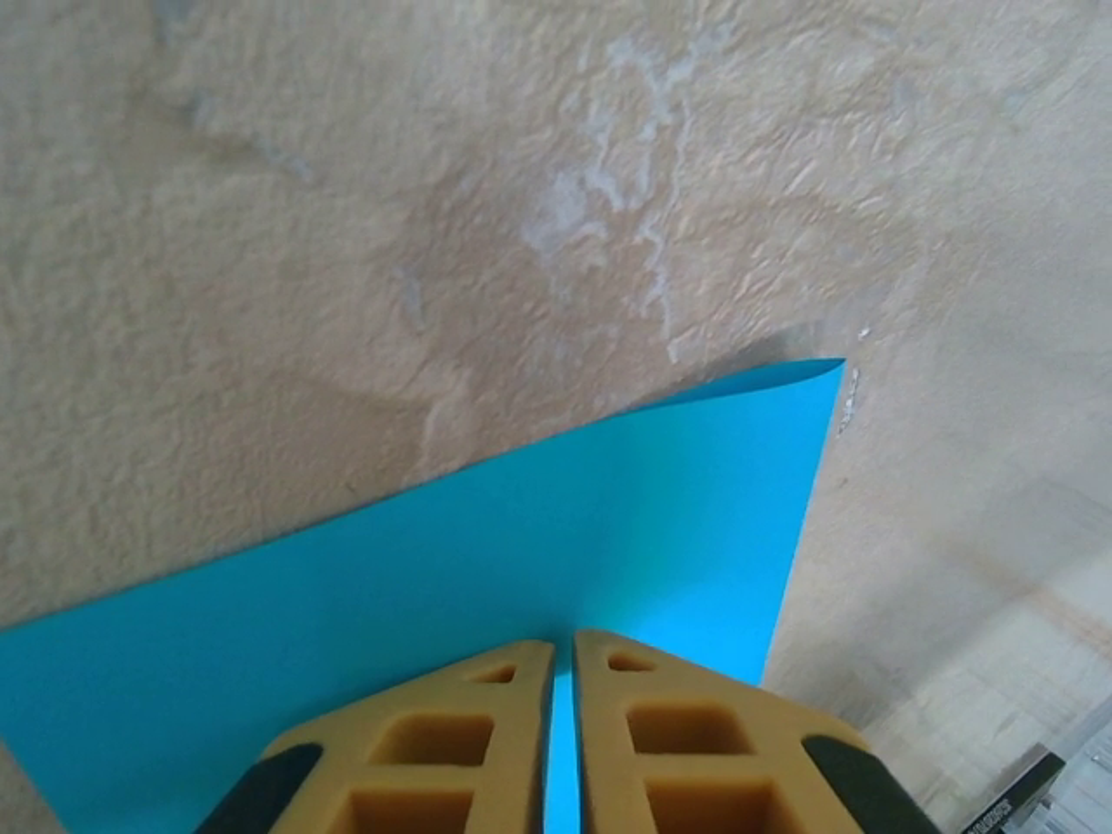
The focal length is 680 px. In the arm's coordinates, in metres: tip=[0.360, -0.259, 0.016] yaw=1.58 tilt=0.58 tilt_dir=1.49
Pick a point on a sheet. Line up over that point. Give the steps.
Sheet: pixel (591, 522)
Spot straight below the gripper: (554, 659)
Error right in the image ~ 0.004 m
Error up in the image ~ 0.023 m
Image right, in the arm's axes = (cos(yaw), sin(yaw)) = (cos(1.58), sin(1.58)) = (-0.009, 1.000)
Image up, in the arm's axes = (-sin(yaw), cos(yaw)) = (-1.000, -0.009)
Move = error right * image right + error up * image up = 0.004 * (-0.009, 1.000) + 0.023 * (-1.000, -0.009) = (-0.023, 0.004) m
Target = tip + move = (0.360, -0.259) + (-0.023, 0.004) = (0.337, -0.255) m
Distance to move = sqrt((-0.023)**2 + 0.004**2) = 0.023 m
Already lined up (within 0.02 m)? 0.023 >= 0.02, so no
